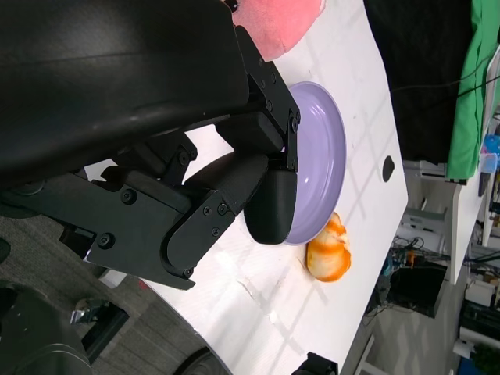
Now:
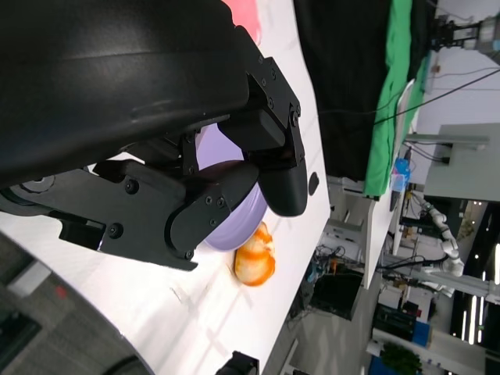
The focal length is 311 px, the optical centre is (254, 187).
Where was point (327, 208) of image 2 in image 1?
[405, 196]
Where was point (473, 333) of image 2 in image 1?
out of view
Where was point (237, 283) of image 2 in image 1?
[310, 279]
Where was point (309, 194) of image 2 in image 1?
[383, 182]
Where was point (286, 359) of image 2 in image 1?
[362, 356]
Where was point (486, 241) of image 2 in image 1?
out of view
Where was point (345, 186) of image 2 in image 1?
[423, 170]
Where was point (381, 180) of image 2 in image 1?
[468, 160]
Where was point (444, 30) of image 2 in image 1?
out of view
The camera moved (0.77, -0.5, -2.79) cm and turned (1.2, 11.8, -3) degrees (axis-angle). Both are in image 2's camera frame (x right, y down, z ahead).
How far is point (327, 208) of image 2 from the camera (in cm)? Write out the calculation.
Match in image 1: (405, 196)
Lens distortion: small
Without the rotation = (405, 196) rotated by (-1.2, -11.8, 3) degrees = (331, 207)
Shift in x = 331 - 327 = 4 px, too small to triangulate
Depth by eye ≈ 92.7 cm
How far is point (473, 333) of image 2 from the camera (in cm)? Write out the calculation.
Match in image 1: out of view, so can't triangulate
Depth by eye ≈ 503.8 cm
